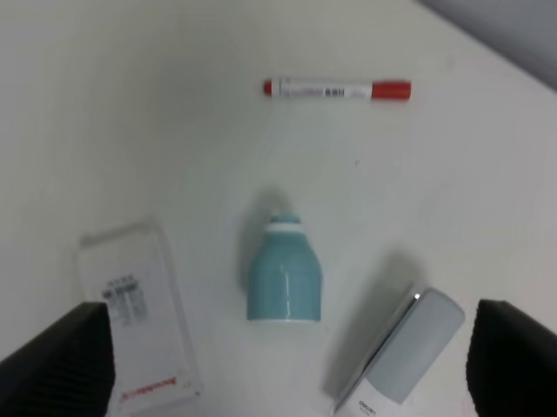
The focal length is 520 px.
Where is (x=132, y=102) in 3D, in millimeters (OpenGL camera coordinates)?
(-141, 107, -517)

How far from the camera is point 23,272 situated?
1.598ft

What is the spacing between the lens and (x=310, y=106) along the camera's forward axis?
0.507 metres

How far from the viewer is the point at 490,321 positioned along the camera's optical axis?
0.379ft

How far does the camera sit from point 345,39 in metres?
0.516

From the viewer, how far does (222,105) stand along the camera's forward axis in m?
0.512

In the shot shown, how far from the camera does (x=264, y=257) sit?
1.298ft

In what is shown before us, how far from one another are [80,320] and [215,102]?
425 mm

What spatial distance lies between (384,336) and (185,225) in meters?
0.205

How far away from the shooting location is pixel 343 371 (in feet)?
1.519

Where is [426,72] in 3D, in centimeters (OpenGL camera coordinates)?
(14.5, 13.5, -50.9)

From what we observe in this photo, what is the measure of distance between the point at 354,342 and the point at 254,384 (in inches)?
3.78

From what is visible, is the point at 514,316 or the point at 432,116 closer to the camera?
the point at 514,316

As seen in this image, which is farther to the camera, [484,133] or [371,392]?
[484,133]

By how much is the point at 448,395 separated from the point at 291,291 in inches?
7.48

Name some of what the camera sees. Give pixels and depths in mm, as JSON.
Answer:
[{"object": "pencil sharpener", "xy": [285, 278], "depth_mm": 384}, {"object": "stapler", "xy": [406, 356], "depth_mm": 396}]

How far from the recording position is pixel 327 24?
520 millimetres
